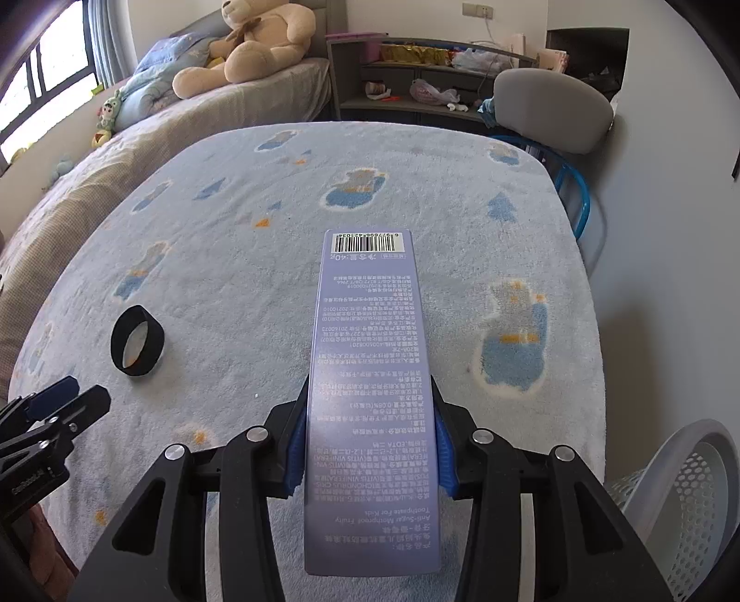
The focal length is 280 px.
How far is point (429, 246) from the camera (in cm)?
21.8
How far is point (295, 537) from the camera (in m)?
0.106
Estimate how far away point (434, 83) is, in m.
1.028
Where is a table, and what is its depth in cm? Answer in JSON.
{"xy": [462, 259], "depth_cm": 20.9}
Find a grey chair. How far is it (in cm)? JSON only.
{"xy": [550, 107], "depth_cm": 47.9}
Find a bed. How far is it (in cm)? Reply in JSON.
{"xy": [184, 138], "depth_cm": 55.6}
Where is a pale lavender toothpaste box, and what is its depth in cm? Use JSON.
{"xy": [370, 398], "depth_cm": 9.3}
